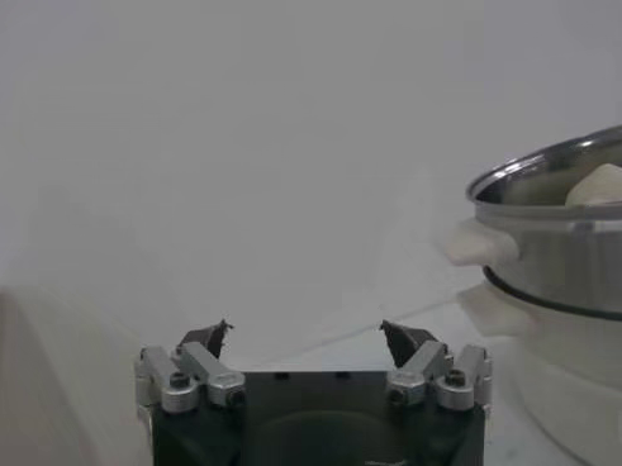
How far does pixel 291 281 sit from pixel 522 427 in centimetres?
35.6

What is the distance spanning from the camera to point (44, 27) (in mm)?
528

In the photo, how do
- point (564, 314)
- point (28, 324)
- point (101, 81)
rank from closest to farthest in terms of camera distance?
point (564, 314) < point (101, 81) < point (28, 324)

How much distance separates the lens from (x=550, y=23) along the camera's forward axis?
0.623m

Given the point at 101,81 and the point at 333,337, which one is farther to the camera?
the point at 333,337

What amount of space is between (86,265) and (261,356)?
0.301m

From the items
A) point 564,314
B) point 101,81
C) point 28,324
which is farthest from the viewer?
point 28,324

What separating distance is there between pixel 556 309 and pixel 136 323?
553mm

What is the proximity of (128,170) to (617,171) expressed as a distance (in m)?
0.568

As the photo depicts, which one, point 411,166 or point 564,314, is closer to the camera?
point 564,314

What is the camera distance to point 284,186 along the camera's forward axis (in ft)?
2.016

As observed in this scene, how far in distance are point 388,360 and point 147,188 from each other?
0.416 m

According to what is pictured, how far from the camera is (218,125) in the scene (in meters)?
0.584

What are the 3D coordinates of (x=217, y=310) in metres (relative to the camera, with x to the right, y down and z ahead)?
(-0.145, 0.120, 0.636)

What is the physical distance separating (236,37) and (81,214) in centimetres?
33.1

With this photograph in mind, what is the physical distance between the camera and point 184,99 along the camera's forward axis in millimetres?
571

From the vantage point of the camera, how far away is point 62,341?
610 millimetres

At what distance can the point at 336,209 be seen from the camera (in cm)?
63.2

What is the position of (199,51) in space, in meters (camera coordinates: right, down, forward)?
(-0.152, -0.248, 0.563)

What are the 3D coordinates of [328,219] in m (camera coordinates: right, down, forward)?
(0.026, -0.020, 0.634)

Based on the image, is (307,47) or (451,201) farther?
(451,201)

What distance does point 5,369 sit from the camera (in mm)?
605

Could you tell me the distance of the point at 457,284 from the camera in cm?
68.2
